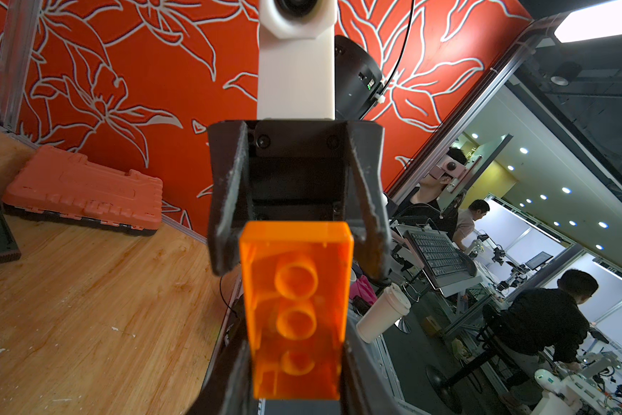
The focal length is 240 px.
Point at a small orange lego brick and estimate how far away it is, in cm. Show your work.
Position in the image: (297, 256)
Endpoints: (246, 309), (346, 310)
Apparent size = √((346 − 246)² + (310 − 309)²) = 100 px
Real size ≈ 3.3 cm
Distance = focal length × real size / apparent size = 240 × 3.3 / 100 = 7.9 cm
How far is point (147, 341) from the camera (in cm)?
44.2
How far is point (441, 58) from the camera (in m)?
0.64
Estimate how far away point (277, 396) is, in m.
0.09
